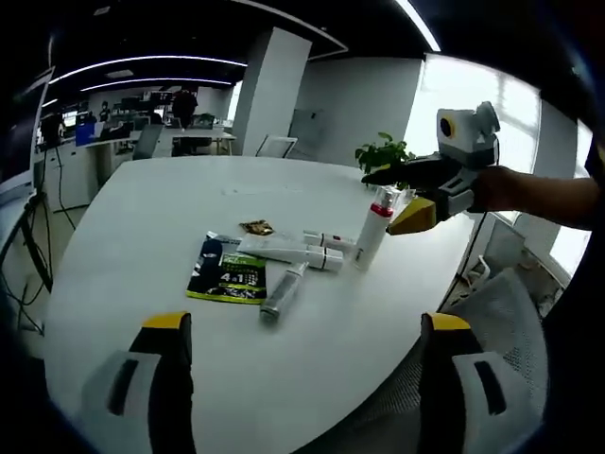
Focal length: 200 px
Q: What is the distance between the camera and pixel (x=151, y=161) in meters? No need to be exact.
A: 0.7 metres
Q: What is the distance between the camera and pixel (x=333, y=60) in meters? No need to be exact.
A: 2.8 metres
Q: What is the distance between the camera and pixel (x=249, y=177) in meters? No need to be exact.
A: 0.8 metres
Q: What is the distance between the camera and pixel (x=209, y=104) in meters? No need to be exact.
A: 4.9 metres
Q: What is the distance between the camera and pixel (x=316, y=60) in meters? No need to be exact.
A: 3.1 metres
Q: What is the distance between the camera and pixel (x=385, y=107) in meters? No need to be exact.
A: 2.4 metres
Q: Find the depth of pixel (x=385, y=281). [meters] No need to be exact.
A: 0.4 metres
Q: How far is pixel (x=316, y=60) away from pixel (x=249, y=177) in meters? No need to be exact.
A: 4.0 metres
